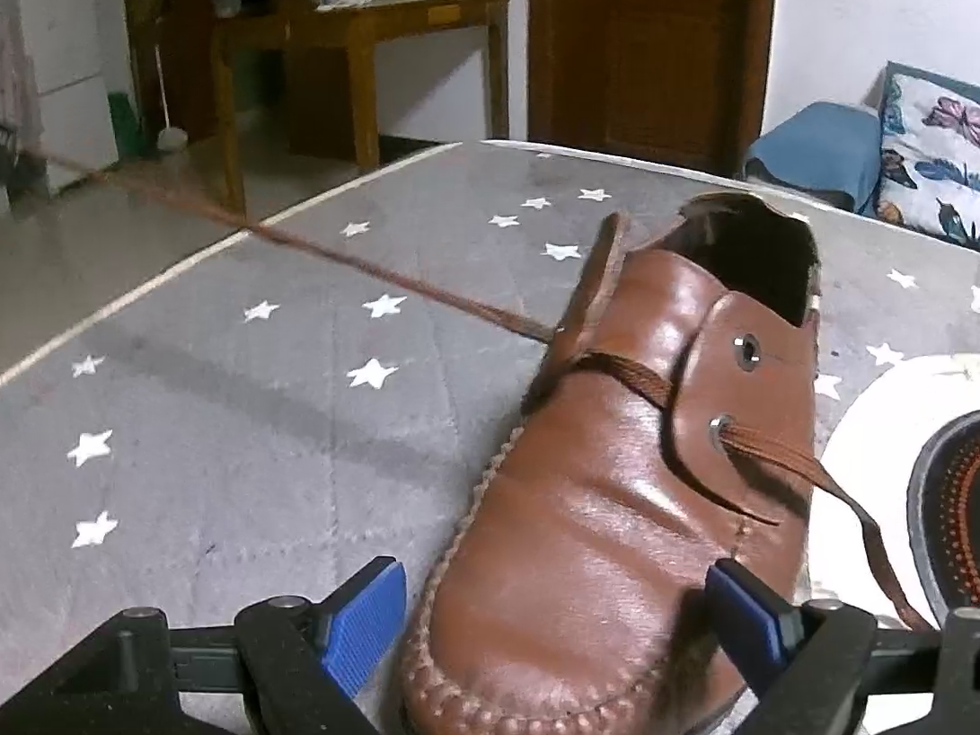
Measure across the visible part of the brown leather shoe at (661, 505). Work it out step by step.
Real span ≈ 10.0 cm
Opposite edges: (510, 431), (803, 575)
Span in pixels = √((803 − 510)² + (575 − 431)²) = 326 px
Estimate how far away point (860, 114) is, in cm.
152.2
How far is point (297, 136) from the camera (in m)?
3.013
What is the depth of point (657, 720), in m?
0.143
